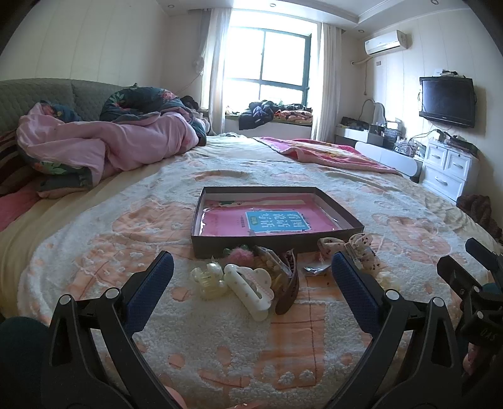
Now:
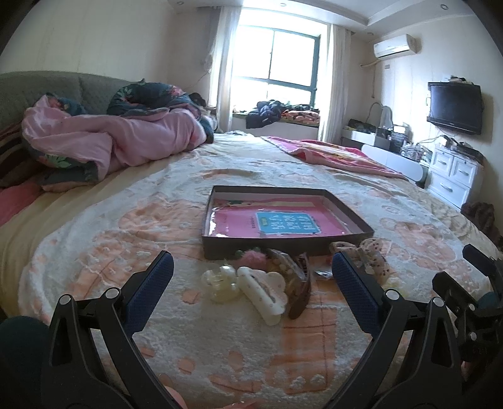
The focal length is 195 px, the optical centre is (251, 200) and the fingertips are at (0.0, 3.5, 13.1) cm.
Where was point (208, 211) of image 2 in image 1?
[198, 212]
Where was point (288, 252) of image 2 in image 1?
[274, 249]
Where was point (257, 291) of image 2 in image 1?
[244, 288]
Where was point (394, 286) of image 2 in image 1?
[385, 280]
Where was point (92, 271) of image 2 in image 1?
[87, 273]
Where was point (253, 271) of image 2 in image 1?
[240, 268]
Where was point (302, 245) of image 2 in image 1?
[291, 242]
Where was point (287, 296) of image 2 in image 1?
[273, 292]
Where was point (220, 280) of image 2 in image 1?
[207, 277]
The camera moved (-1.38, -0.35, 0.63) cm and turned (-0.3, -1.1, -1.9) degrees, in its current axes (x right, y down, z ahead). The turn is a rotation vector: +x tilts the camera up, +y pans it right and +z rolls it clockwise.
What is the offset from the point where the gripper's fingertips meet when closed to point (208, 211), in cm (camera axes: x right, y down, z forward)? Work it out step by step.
In image 1: (198, 212)
Lens distortion: small
Without the rotation = (198, 212) rotated by (0.3, 1.1, 1.9) degrees = (202, 209)
Parallax in x = 202 - 208 = -6 px, too small to triangulate
Depth: about 35.6 cm
Right of the camera = (x - centre x) * depth / focal length = (208 - 251) * 35.6 / 195 = -7.9 cm
Down from the camera = (y - centre y) * depth / focal length = (211 - 200) * 35.6 / 195 = 2.0 cm
Offset = (right, down, depth) - fingertips = (-7.9, 2.0, 35.6) - (0.0, 3.5, 13.1) = (-7.9, -1.5, 22.5) cm
Between the fingers? no
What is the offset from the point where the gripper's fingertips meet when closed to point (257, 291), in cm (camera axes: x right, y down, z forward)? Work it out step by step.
In image 1: (244, 288)
Lens distortion: too large to triangulate
Depth: about 19.3 cm
Right of the camera: about 0.7 cm
Down from the camera: about 9.8 cm
Offset = (right, down, depth) - fingertips = (0.7, 9.8, 19.3) - (0.0, 3.5, 13.1) = (0.7, 6.3, 6.2) cm
Between the fingers? no
